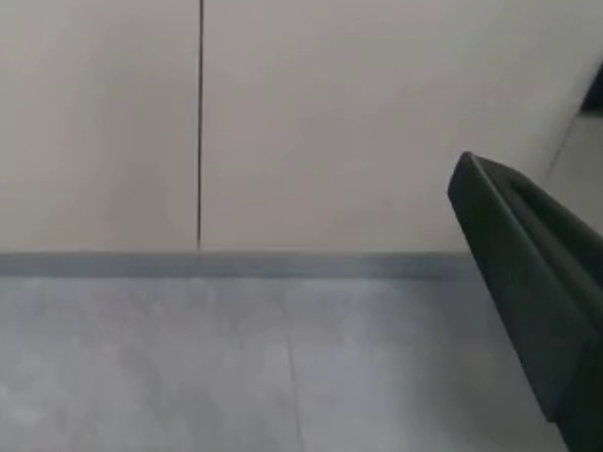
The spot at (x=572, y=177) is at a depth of 33.7 inches.
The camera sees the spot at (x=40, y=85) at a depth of 25.1 inches.
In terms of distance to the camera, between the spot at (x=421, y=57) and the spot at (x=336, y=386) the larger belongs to the spot at (x=336, y=386).
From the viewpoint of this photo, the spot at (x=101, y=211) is 30.9 inches away.
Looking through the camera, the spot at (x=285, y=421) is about 33.0 inches away.
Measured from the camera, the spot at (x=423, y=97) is 28.6 inches away.
